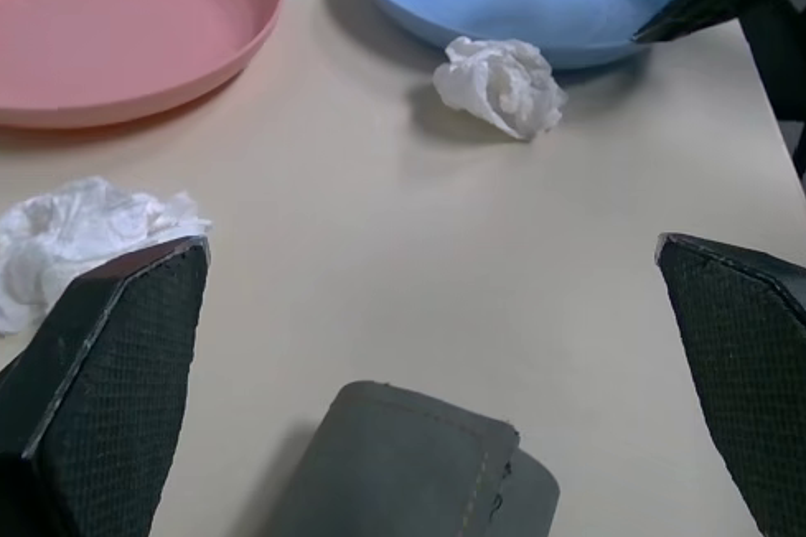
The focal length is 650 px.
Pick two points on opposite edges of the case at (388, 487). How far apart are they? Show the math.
Physical size ≈ 6.8 cm
Endpoints: (287, 487), (557, 487)
Size in the image = 557 - 287 = 270 px
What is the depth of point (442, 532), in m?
0.143
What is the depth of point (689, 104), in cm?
33.2
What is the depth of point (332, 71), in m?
0.336
